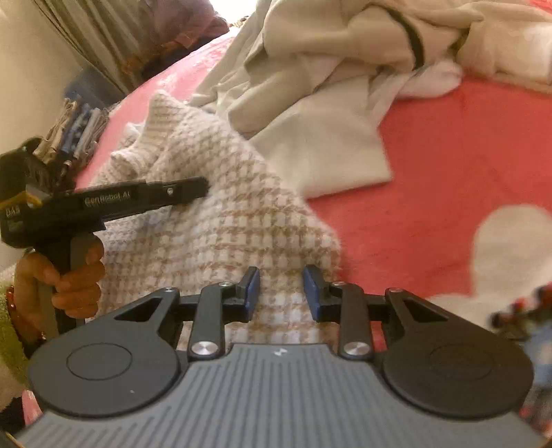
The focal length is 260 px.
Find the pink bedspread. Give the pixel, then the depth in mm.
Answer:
(448, 165), 151 mm

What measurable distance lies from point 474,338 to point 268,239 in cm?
11.1

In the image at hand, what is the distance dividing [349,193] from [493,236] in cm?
10.0

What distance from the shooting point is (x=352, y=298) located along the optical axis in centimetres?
8.9

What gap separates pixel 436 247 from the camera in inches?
5.04

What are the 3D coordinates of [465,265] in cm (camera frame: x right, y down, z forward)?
(10.3, 1.9, 11.6)

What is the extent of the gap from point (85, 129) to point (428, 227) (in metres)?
0.762

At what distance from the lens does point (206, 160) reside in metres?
0.192

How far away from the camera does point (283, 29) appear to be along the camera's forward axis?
195mm

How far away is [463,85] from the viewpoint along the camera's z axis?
0.179m

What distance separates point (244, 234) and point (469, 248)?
0.133 meters

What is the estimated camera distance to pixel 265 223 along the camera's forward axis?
0.145 metres

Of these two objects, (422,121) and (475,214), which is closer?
(475,214)

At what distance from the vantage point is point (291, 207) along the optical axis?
5.57 inches

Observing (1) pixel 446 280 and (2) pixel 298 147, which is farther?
(2) pixel 298 147

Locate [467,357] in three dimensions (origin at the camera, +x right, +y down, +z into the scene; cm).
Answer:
(4.6, 3.1, 4.6)

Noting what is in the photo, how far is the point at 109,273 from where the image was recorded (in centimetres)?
19.7

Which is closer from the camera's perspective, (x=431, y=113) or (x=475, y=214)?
(x=475, y=214)
